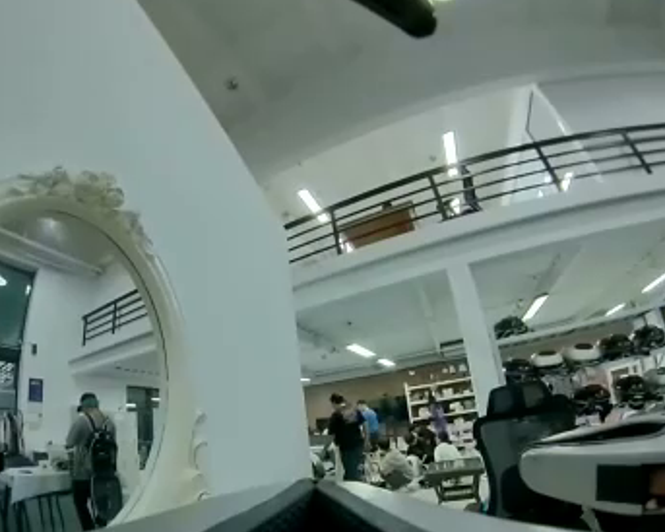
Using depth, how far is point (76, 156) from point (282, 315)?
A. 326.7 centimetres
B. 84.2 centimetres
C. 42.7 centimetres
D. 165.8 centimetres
B
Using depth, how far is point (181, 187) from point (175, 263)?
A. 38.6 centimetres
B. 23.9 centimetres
B
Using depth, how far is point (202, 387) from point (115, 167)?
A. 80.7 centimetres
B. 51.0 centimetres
B
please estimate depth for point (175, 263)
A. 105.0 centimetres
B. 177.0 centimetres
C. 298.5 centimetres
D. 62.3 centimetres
D
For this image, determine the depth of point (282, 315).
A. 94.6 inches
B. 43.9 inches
B
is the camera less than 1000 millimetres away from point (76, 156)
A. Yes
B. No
A
